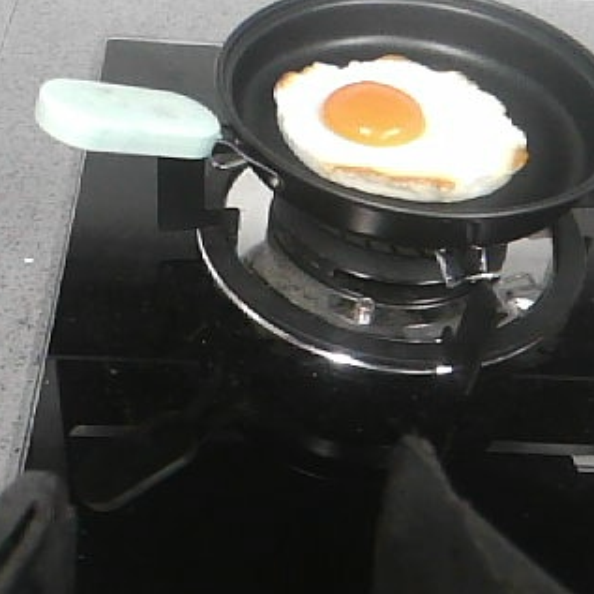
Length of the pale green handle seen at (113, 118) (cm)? 6.4 centimetres
